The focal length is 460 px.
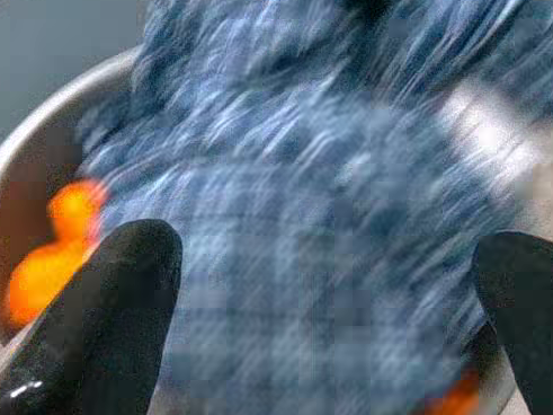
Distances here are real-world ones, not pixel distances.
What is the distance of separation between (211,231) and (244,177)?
31mm

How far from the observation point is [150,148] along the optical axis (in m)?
0.252

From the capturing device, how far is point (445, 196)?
205 mm

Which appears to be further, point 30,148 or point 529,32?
point 30,148

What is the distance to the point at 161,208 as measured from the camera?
21.3cm

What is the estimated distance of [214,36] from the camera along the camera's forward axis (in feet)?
0.862

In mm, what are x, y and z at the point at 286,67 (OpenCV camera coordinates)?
(5, -75, 244)

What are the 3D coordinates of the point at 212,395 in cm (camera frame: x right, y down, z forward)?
(-2.6, 7.7, 18.4)

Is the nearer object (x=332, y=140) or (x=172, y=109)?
(x=332, y=140)

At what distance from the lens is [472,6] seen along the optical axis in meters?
0.224

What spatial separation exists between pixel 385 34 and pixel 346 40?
0.023 m

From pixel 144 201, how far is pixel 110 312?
161mm

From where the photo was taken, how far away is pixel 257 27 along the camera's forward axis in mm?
243

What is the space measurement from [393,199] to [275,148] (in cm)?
6.0

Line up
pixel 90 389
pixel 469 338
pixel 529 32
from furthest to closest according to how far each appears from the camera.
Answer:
pixel 529 32
pixel 469 338
pixel 90 389

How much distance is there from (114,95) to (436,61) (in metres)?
0.241

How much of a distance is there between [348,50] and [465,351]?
0.164 meters

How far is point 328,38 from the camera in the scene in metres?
0.242

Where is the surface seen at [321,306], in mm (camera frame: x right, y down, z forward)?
(19, 42, 192)

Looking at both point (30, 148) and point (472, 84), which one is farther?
point (30, 148)

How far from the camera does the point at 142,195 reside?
0.230m

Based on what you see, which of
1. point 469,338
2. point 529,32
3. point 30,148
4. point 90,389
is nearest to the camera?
point 90,389

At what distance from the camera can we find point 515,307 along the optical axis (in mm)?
86
